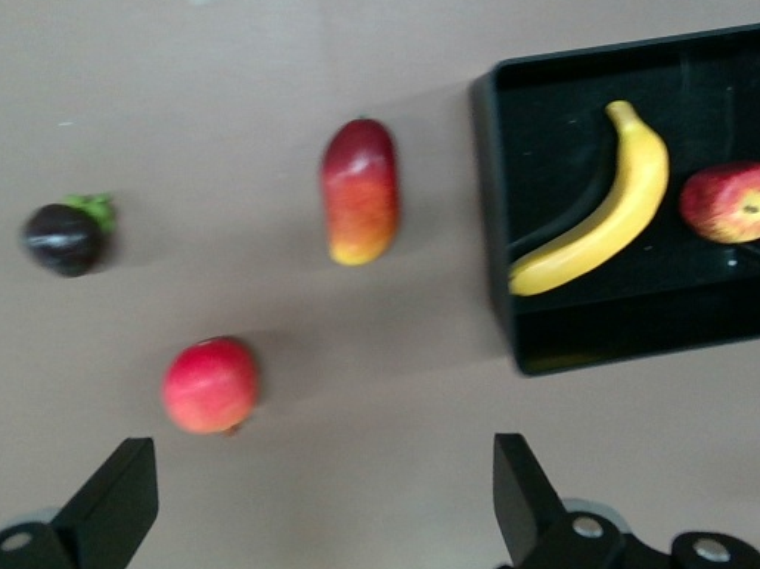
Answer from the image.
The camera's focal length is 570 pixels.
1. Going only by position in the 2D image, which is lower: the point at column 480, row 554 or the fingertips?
The point at column 480, row 554 is lower in the 2D image.
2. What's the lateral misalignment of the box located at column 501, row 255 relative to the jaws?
113 mm to the right, approximately.
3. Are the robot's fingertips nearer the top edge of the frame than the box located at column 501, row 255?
No.
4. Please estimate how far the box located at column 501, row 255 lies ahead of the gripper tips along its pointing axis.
Still 273 mm.
